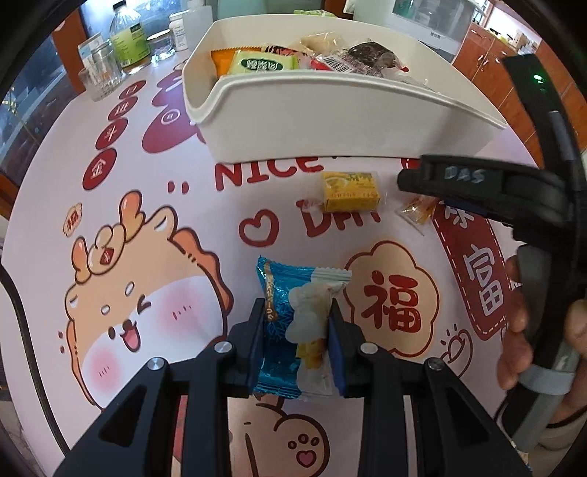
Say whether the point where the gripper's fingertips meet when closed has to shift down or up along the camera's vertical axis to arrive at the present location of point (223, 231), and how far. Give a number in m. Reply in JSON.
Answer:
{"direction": "up", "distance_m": 0.047}

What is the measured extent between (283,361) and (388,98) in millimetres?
176

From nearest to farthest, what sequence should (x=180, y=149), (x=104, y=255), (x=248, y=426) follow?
(x=248, y=426) < (x=104, y=255) < (x=180, y=149)

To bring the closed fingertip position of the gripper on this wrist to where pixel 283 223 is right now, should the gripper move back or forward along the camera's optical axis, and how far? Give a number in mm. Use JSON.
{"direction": "forward", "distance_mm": 34}

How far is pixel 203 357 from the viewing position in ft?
0.225

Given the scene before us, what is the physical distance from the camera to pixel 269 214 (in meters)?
0.166

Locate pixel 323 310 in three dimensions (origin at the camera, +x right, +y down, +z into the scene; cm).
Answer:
(1.5, 3.0, 10.5)

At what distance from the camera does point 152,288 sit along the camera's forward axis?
141mm

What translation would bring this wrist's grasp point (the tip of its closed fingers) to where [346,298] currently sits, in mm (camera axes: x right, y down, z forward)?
(37, -1, 17)

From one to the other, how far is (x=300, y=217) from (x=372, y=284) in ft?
0.237

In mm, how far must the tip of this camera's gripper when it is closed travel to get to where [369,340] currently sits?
60

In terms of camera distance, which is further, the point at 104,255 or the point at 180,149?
the point at 180,149

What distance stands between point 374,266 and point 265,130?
127mm

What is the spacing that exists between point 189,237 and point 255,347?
0.357ft

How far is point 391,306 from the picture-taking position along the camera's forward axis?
14.7 centimetres

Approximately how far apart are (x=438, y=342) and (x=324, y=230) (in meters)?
0.128

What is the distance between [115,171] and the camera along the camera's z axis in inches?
6.94

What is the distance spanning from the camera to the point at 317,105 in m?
0.127

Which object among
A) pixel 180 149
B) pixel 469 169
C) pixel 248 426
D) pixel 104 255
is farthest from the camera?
pixel 180 149

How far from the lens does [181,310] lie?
0.138 m

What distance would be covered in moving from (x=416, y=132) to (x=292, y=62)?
0.428ft

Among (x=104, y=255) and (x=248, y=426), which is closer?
(x=248, y=426)

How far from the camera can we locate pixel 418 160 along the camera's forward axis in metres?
0.199

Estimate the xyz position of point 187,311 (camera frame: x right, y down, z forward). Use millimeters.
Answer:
(-71, 42, 138)

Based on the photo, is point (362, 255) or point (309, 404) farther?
point (362, 255)

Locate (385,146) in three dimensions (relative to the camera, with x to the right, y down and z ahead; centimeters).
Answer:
(8.5, -9.2, 17.7)

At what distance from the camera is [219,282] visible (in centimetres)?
14.6
